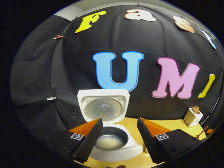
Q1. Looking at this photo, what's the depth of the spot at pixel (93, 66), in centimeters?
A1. 51.1 cm.

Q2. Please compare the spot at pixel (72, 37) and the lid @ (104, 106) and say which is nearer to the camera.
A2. The lid @ (104, 106).

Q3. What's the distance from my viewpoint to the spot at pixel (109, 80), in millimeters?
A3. 508 mm.

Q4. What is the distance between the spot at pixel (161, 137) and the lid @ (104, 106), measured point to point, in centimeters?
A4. 31.1 cm.

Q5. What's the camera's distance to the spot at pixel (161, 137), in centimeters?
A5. 4.9 cm.

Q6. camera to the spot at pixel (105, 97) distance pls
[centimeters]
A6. 31.9 cm.

